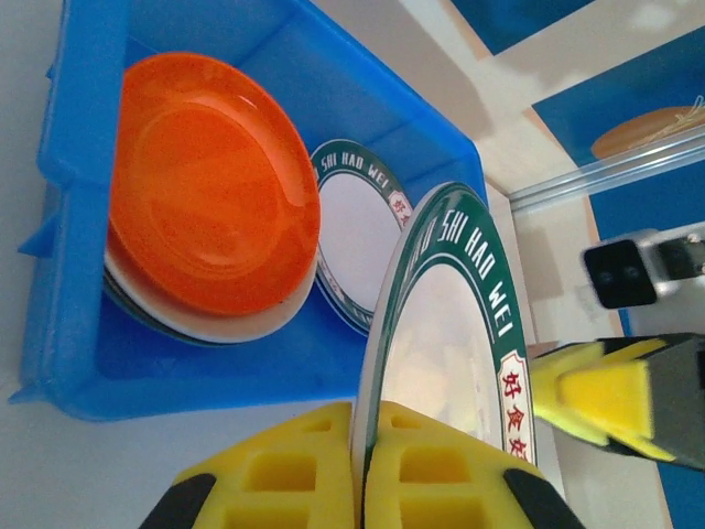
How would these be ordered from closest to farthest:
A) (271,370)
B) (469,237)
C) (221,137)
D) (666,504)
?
(469,237) → (221,137) → (271,370) → (666,504)

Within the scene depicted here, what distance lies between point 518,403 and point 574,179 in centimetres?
68.9

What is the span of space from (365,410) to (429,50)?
1.576ft

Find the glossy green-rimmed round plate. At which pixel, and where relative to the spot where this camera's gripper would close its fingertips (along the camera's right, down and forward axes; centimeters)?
[442,342], offset (3.2, -0.5, 7.1)

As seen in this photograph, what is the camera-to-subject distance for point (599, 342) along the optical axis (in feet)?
0.853

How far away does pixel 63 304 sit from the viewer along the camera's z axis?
127 millimetres

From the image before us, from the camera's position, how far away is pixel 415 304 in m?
0.143

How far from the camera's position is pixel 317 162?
13.86 inches

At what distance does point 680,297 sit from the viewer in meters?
0.239

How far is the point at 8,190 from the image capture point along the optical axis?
205 millimetres

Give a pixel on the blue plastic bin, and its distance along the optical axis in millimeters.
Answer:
(77, 166), 139 millimeters

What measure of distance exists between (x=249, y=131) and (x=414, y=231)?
212 mm

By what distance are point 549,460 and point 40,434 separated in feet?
2.239

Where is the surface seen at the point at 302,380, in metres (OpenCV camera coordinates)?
(-0.022, 0.051, 0.191)

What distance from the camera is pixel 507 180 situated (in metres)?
0.790

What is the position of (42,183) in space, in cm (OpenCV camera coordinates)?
(-15.7, -4.1, 21.7)

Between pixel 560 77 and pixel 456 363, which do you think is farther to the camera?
pixel 560 77

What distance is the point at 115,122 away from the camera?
5.98 inches
